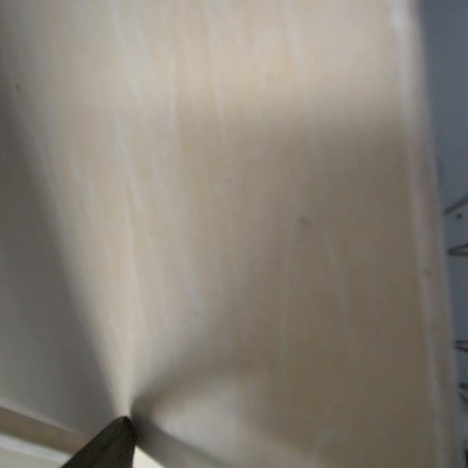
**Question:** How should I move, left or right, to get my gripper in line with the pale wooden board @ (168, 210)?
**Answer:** Left.

